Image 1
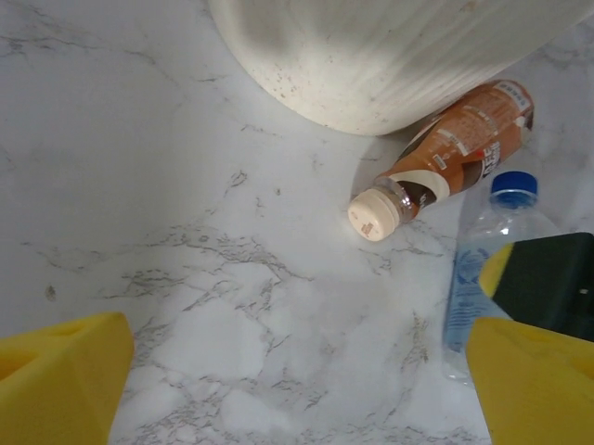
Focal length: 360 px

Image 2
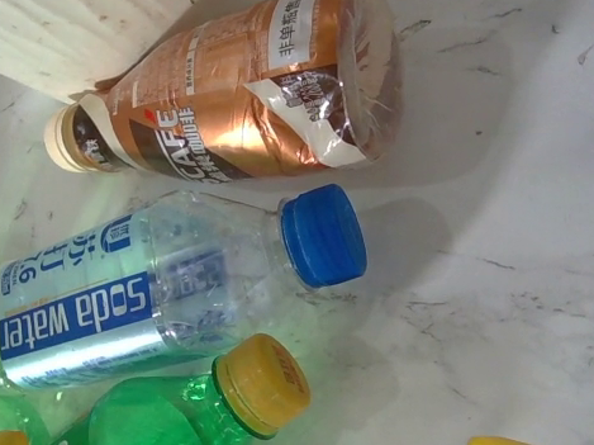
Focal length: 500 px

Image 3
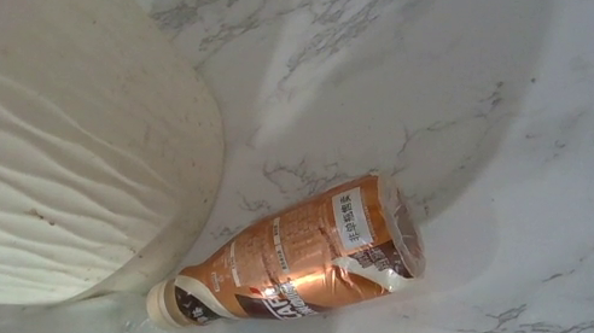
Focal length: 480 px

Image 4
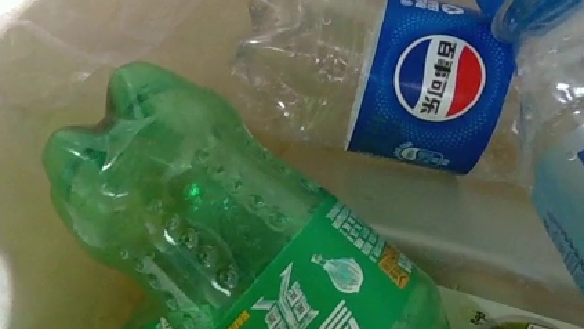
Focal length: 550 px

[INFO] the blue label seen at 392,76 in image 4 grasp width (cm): 4
